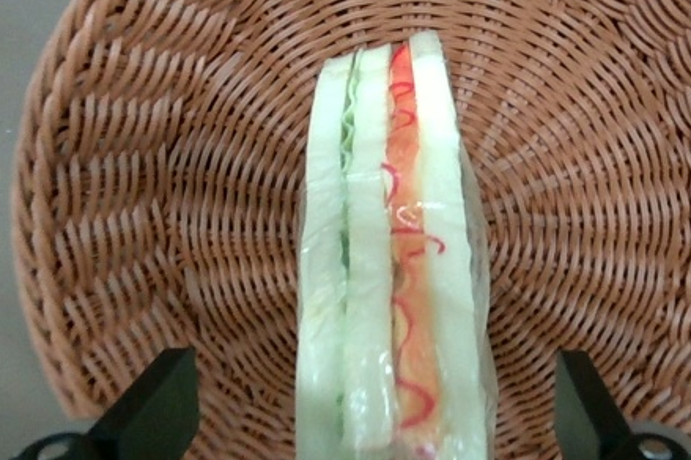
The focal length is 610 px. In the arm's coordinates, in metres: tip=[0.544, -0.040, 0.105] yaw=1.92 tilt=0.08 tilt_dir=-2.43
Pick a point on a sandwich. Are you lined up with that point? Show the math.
Sandwich: at (389, 251)
Where the gripper would land: (380, 359)
Gap right in the image: about 0.003 m
Gap up in the image: about 0.028 m
Image right, in the arm's axes = (cos(yaw), sin(yaw)) = (cos(1.92), sin(1.92)) = (-0.342, 0.940)
Image up, in the arm's axes = (-sin(yaw), cos(yaw)) = (-0.940, -0.342)
Move = gap right * image right + gap up * image up = 0.003 * (-0.342, 0.940) + 0.028 * (-0.940, -0.342) = (-0.027, -0.007) m
New position = tip + move = (0.544, -0.040) + (-0.027, -0.007) = (0.517, -0.047) m
Length of the move = sqrt((-0.027)^2 + (-0.007)^2) = 0.028 m
Lined up (within 0.02 m)? 0.028 >= 0.02, so no
